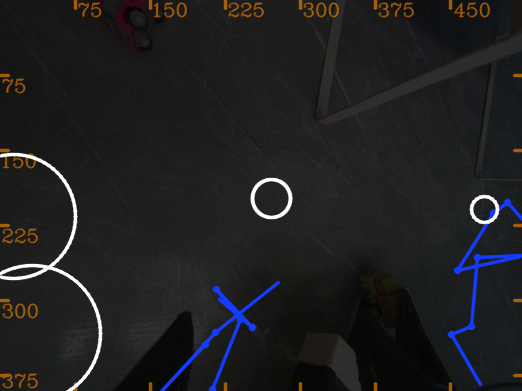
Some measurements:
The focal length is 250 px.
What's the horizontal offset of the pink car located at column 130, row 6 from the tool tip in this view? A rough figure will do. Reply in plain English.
My estimate is 0.09 m left.
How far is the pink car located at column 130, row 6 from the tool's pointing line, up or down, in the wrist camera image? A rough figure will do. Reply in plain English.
Should be 0.11 m up.
